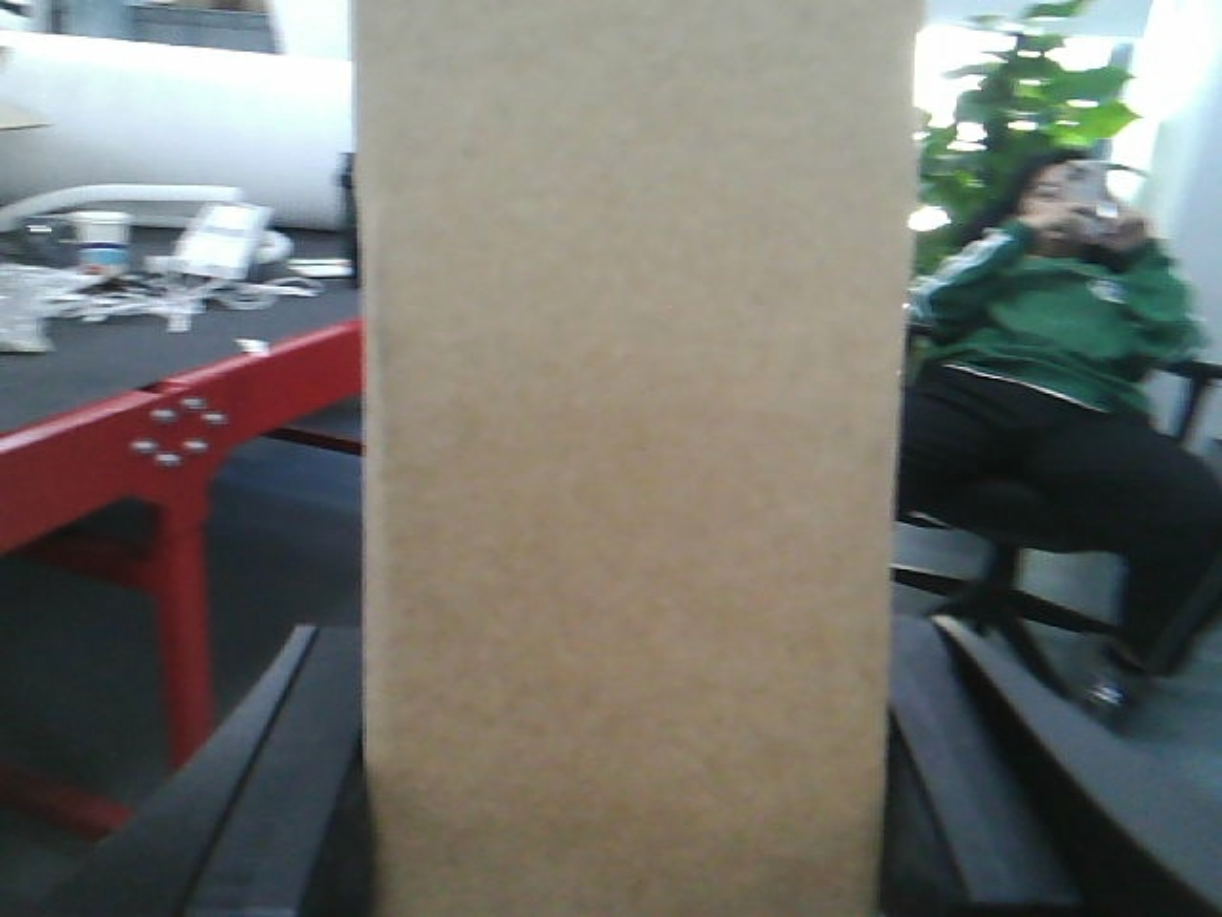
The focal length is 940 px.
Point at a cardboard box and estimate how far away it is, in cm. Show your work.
Position in the image: (631, 383)
Opposite edges: (365, 458), (894, 458)
Apparent span = 894 - 365 = 529 px
Real span ≈ 4.8 cm
Distance from the camera = focal length × real span / apparent span = 940 × 4.8 / 529 = 8.5 cm
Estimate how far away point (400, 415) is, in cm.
8.6
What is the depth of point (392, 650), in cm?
8.7
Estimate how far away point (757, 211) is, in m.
0.087
